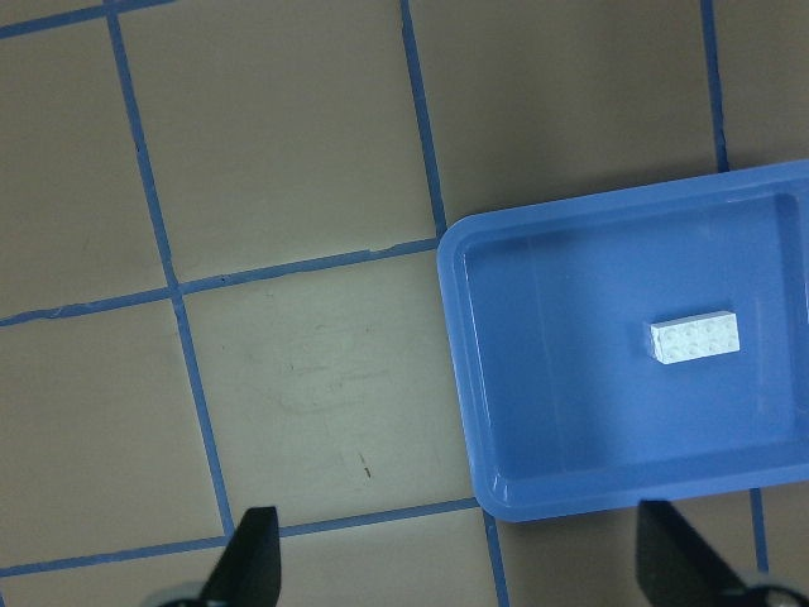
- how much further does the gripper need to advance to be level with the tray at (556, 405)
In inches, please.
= 14
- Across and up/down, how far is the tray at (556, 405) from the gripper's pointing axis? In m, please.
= 0.12 right, 0.07 down
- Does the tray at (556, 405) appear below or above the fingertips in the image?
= above
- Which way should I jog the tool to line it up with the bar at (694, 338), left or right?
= right
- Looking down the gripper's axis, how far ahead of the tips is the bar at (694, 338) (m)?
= 0.33
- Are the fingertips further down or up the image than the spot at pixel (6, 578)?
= up
